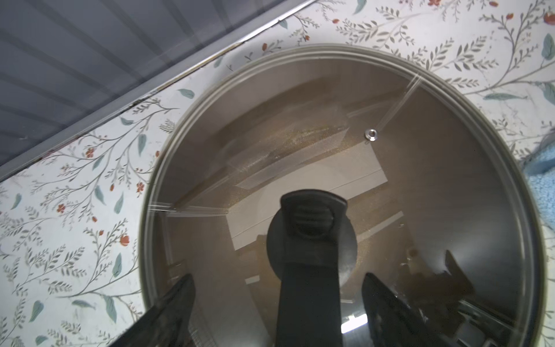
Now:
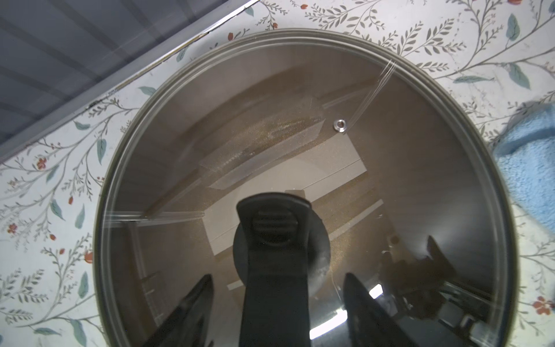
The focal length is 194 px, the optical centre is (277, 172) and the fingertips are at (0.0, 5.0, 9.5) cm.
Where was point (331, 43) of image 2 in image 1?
[361, 58]
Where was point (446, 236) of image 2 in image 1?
[465, 254]
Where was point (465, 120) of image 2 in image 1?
[495, 137]
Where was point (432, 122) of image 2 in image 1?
[460, 137]
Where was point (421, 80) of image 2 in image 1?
[450, 95]
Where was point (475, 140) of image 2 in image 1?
[505, 157]
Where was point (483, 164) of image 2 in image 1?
[513, 182]
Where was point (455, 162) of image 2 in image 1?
[483, 178]
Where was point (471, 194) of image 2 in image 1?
[498, 212]
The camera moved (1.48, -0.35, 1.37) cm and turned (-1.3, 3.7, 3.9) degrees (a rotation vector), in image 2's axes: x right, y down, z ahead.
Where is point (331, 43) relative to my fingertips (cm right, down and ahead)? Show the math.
In image 1: (361, 58)
Lens distortion: small
Without the rotation = (361, 58) rotated by (1.3, -3.7, -3.9) degrees = (340, 50)
Shift in x = 340 - 331 = 9 px, too small to triangulate
Estimated depth ≈ 14.5 cm
Right of the camera ≈ 4.1 cm
Down from the camera ≈ -9.0 cm
Offset = (right, down, depth) - fingertips = (4.1, -9.0, 14.5) - (0.0, 5.0, 9.5) = (4.1, -14.0, 5.0) cm
Between the fingers? no
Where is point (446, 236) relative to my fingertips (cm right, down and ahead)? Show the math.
In image 1: (465, 254)
Lens distortion: small
Without the rotation = (465, 254) rotated by (1.3, -3.7, -3.9) degrees = (445, 233)
Shift in y = 233 - 236 = -3 px, too small to triangulate
Estimated depth ≈ 14.3 cm
Right of the camera ≈ 12.5 cm
Down from the camera ≈ 4.4 cm
Offset = (right, down, depth) - fingertips = (12.5, 4.4, 14.3) - (0.0, 5.0, 9.5) = (12.5, -0.6, 4.8) cm
Between the fingers? no
